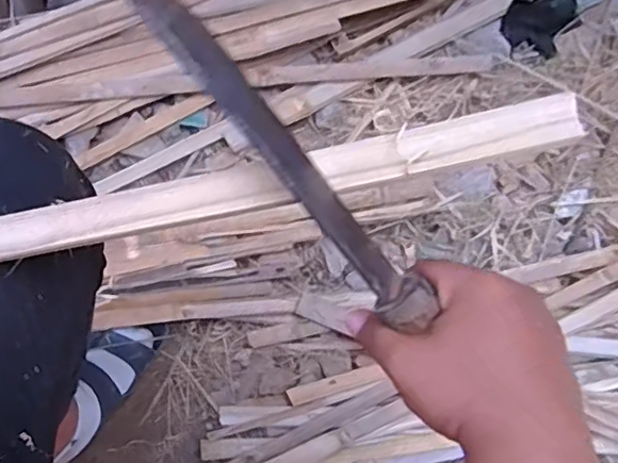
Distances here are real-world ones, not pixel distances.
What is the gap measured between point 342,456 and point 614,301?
37.4 centimetres

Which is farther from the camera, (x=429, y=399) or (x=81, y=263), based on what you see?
(x=81, y=263)

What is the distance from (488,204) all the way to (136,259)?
0.473 m

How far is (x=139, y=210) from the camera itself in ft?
1.199

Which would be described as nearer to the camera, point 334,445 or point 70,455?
point 70,455

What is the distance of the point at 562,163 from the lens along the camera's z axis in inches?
37.95

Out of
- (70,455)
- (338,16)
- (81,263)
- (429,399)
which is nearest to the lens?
(429,399)

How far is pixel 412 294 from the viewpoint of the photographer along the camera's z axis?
14.12 inches

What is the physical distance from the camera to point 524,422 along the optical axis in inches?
12.10

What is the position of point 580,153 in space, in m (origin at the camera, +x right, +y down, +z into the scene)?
(0.346, -0.095, 0.976)

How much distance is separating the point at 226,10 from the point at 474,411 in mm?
747

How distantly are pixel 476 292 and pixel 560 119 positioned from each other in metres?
0.102

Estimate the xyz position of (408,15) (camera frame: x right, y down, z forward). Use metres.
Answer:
(0.127, -0.308, 1.017)

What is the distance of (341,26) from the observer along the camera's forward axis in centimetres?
96.1

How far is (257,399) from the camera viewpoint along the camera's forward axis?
0.761 meters

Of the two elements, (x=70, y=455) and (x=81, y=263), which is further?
(x=70, y=455)

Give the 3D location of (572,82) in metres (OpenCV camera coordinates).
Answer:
(0.352, -0.201, 1.037)

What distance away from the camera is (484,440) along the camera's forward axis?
306 millimetres

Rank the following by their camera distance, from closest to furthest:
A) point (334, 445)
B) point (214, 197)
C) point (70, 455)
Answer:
point (214, 197)
point (70, 455)
point (334, 445)

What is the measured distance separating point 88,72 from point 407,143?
639 millimetres

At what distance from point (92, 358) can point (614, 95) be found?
819 millimetres

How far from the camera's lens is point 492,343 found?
1.092 feet

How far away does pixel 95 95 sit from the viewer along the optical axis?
0.838 metres
